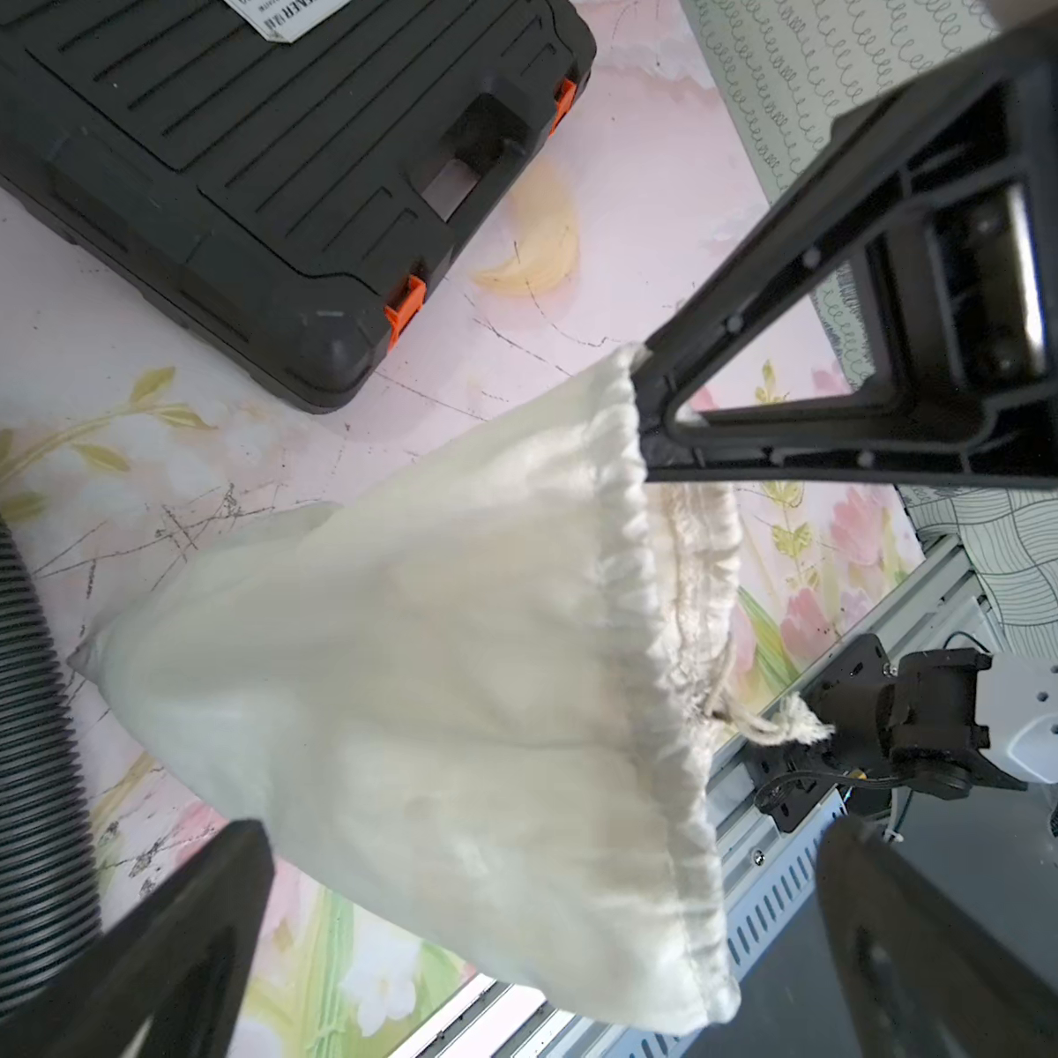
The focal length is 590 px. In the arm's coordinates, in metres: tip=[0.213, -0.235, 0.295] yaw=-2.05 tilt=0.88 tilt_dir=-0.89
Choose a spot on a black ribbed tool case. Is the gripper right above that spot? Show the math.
Black ribbed tool case: pixel (239, 163)
Spot straight below the gripper: (324, 761)
Error right in the image ≈ -0.083 m
Error up in the image ≈ 0.276 m
Image right, in the arm's axes = (cos(yaw), sin(yaw)) = (cos(-2.05), sin(-2.05)) = (-0.461, -0.887)
Image up, in the arm's axes = (-sin(yaw), cos(yaw)) = (0.887, -0.461)
Move = error right × image right + error up × image up = -0.083 × (-0.461, -0.887) + 0.276 × (0.887, -0.461) = (0.283, -0.054) m
New position = tip + move = (0.213, -0.235) + (0.283, -0.054) = (0.496, -0.289) m
Length of the move = √(0.283² + (-0.054)²) = 0.288 m
Lined up (within 0.02 m)? 0.288 ≥ 0.02, so no
